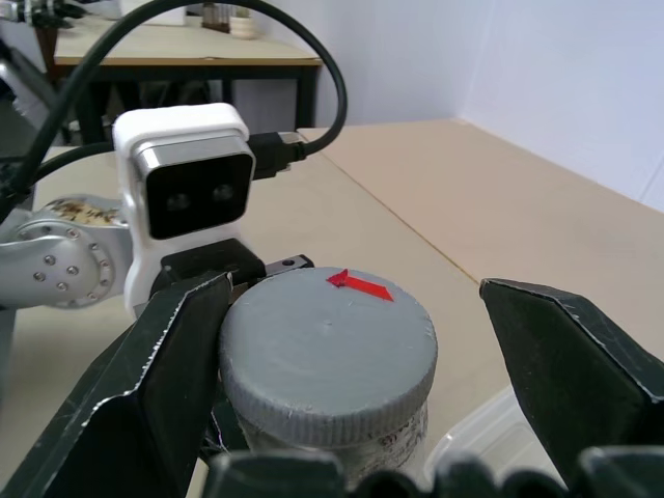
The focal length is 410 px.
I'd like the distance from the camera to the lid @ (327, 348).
Estimated at 7.9 cm.
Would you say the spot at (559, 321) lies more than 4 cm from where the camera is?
Yes
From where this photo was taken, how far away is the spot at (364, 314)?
The camera is 8.9 cm from the spot at (364, 314).
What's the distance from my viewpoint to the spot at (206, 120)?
Around 15.4 cm.
